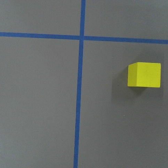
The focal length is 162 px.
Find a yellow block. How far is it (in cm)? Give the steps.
Location: (144, 74)
Endpoints: (143, 87), (144, 62)
Size in pixels = √((144 − 143)² + (87 − 62)²) = 25 px
True size ≈ 5.1 cm
Depth = focal length × true size ÷ size in pixels = 162 × 5.1 ÷ 25 = 33.0 cm
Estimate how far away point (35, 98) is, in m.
0.39
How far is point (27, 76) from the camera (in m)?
0.39
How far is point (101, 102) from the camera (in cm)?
38.4
